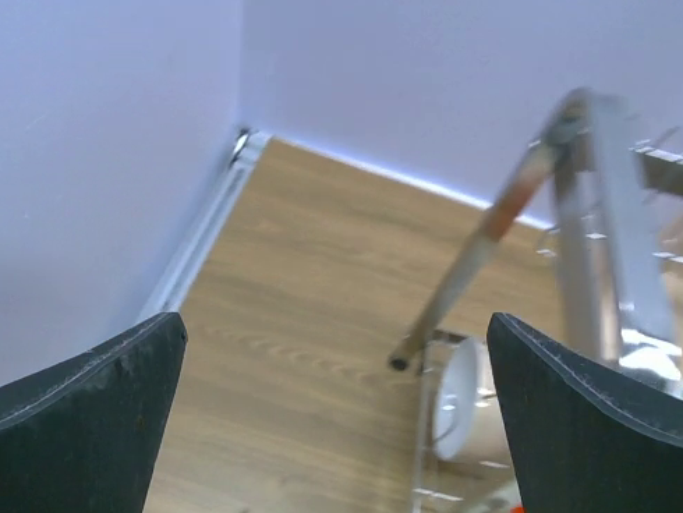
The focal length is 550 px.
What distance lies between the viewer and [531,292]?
72.4 centimetres

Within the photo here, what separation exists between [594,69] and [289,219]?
0.41 m

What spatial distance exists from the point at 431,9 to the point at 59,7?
40.2cm

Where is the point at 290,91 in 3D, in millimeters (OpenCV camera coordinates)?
(-69, -226, 750)

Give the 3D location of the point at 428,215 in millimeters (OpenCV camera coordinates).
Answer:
(124, -58, 771)

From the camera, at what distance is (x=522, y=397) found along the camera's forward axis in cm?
12.1

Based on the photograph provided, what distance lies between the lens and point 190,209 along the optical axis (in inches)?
27.92

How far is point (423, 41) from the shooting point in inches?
25.35

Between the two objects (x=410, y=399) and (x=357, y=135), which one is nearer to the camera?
(x=410, y=399)

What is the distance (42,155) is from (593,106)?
35.3cm

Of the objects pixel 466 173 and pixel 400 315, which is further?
pixel 466 173

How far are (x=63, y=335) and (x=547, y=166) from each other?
425mm

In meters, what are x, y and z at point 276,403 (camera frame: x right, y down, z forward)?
(-0.069, 0.156, 0.582)

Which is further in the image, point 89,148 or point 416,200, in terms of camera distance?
point 416,200

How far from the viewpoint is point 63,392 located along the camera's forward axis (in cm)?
9.3

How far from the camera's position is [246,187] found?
2.436 ft

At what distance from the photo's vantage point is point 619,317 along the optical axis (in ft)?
0.66

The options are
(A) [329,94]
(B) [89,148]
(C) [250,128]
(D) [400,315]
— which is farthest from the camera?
(C) [250,128]

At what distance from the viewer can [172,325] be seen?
0.473 ft

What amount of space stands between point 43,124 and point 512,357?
0.36 metres

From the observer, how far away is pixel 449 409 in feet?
1.83

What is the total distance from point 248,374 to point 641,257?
1.496ft

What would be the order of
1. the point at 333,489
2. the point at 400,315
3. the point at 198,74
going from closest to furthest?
the point at 333,489
the point at 198,74
the point at 400,315
